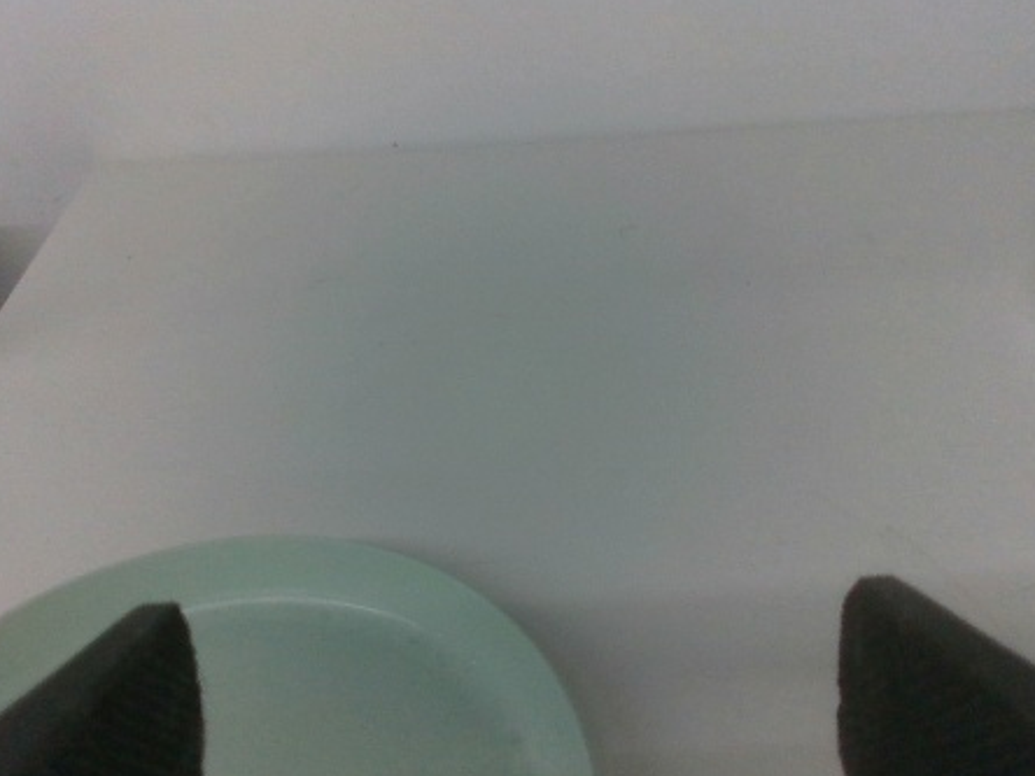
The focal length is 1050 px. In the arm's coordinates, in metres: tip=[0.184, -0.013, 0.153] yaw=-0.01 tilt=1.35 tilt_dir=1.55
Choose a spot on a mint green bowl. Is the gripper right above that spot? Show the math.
Mint green bowl: pixel (332, 690)
Spot straight below the gripper: below the image
Error right in the image ≈ -0.048 m
Error up in the image ≈ 0.114 m
Image right, in the arm's axes = (cos(yaw), sin(yaw)) = (cos(-0.01), sin(-0.01)) = (1.000, -0.010)
Image up, in the arm's axes = (-sin(yaw), cos(yaw)) = (0.010, 1.000)
Move = error right × image right + error up × image up = -0.048 × (1.000, -0.010) + 0.114 × (0.010, 1.000) = (-0.047, 0.114) m
Goal = tip + move = (0.184, -0.013) + (-0.047, 0.114) = (0.137, 0.101) m
Distance to move = √((-0.047)² + 0.114²) = 0.123 m
Lined up (within 0.02 m)? 0.123 ≥ 0.02, so no
